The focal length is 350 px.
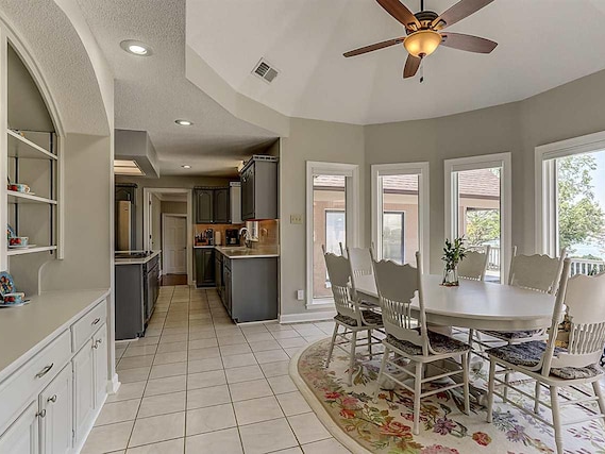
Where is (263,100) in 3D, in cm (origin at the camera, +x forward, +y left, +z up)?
(427, 47, 154)

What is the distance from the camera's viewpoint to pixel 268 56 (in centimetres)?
369

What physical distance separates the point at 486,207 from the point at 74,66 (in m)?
4.47

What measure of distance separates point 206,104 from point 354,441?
3.13m

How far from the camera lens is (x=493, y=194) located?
439 cm

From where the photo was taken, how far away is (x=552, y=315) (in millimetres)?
1961

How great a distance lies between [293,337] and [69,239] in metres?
2.50

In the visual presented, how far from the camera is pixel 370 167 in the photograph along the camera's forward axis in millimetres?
5006

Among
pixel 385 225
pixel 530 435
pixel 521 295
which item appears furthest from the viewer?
pixel 385 225

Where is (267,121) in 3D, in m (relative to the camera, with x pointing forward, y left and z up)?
(4.37, 0.43, 1.31)

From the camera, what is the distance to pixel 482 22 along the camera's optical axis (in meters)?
3.37

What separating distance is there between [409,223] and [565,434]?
10.4ft

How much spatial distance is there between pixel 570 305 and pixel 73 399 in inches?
106

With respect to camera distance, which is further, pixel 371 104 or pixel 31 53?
pixel 371 104

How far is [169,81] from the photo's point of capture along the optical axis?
296 cm

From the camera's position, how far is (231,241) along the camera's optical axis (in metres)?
8.13

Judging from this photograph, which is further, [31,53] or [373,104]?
[373,104]

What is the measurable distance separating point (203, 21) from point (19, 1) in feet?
4.56

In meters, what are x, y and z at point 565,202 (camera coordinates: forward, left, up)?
(3.73, -2.84, 0.26)

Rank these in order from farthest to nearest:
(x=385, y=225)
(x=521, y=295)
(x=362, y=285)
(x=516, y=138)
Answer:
(x=385, y=225) → (x=516, y=138) → (x=362, y=285) → (x=521, y=295)

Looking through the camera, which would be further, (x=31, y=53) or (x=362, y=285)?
(x=362, y=285)

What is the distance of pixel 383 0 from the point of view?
228cm

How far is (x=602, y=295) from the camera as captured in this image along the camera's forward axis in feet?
5.91
